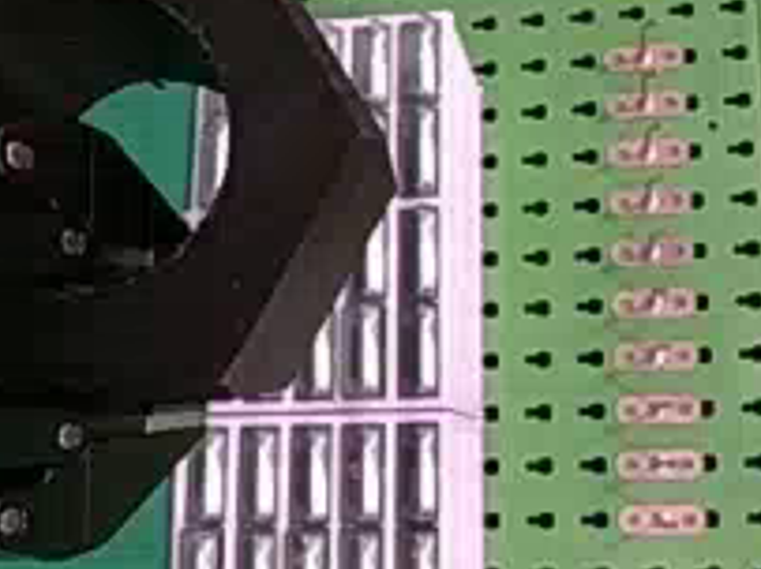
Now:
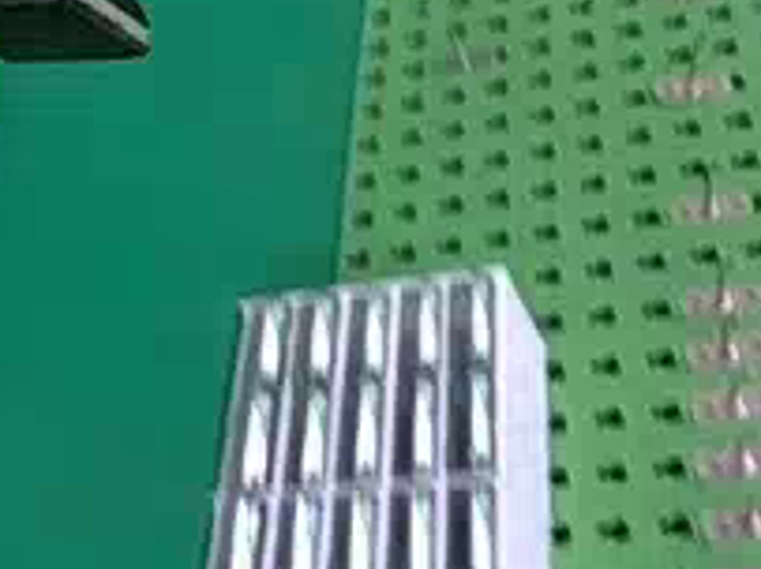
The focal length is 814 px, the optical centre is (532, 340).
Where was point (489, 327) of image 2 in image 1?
[435, 68]
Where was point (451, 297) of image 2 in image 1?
[400, 36]
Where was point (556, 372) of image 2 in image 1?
[489, 114]
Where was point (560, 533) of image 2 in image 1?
[488, 258]
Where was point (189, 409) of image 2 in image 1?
[158, 131]
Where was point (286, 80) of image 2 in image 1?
out of view
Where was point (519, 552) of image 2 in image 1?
[457, 267]
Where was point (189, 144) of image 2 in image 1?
out of view
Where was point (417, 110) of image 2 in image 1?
out of view
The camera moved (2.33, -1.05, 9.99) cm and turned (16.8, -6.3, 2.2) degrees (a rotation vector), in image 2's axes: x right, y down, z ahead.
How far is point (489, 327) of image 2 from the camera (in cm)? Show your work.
In image 1: (435, 68)
Lens distortion: small
Without the rotation = (435, 68) rotated by (-16.8, 6.3, -2.2) degrees = (523, 319)
Parallax in x = 523 - 489 = 34 px
Pixels from centre = 523 - 532 = -9 px
Depth = (focal length * move right - pixels from centre * move ahead) / parallax = (814 * 2.33 - (-9) * 9.99) / 34 = (1896.62 - (-89.91)) / 34 = 1986.53 / 34 = 58.4 cm
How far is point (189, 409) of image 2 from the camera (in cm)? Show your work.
In image 1: (158, 131)
Lens distortion: small
Without the rotation = (158, 131) rotated by (-16.8, 6.3, -2.2) degrees = (268, 390)
Parallax in x = 268 - 189 = 79 px
Pixels from centre = 268 - 532 = -264 px
Depth = (focal length * move right - pixels from centre * move ahead) / parallax = (814 * 2.33 - (-264) * 9.99) / 79 = (1896.62 - (-2637.36)) / 79 = 4533.98 / 79 = 57.4 cm
